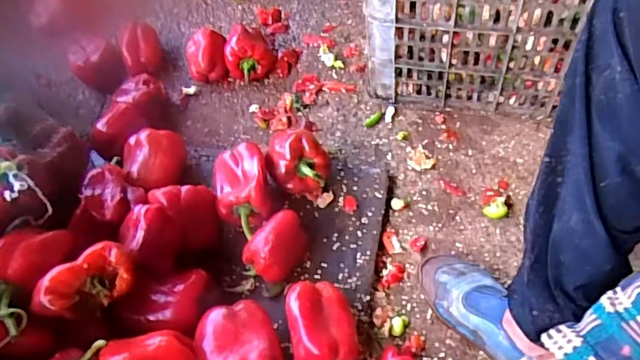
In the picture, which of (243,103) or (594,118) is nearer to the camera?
(594,118)

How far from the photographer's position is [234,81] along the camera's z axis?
0.971 m

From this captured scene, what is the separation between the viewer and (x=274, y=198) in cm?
77.9

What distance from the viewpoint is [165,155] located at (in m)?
0.771

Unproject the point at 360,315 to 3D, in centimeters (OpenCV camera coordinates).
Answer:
(5.4, 17.8, 67.8)

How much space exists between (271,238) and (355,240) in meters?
0.128

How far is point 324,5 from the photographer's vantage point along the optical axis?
1075mm

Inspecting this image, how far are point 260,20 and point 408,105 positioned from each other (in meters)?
0.387

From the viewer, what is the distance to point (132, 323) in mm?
645

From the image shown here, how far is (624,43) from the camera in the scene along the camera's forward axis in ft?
1.388

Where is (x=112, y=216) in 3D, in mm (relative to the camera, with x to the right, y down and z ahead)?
(-275, 48, 684)

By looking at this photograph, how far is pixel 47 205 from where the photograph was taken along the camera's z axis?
626 millimetres

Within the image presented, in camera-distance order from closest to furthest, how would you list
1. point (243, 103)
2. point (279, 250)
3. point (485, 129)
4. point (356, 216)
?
1. point (279, 250)
2. point (356, 216)
3. point (485, 129)
4. point (243, 103)

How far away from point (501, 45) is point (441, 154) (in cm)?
18.8

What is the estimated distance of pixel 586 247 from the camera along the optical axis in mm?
490

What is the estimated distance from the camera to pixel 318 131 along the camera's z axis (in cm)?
88.2

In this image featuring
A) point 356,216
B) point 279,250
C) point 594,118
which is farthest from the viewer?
point 356,216

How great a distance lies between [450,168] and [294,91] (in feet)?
1.030

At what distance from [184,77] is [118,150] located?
0.250 metres

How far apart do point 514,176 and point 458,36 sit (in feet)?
0.751

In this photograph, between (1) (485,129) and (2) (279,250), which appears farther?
(1) (485,129)

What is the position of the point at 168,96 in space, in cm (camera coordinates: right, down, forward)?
(-28.0, -15.6, 95.5)

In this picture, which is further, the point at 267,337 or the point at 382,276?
the point at 382,276
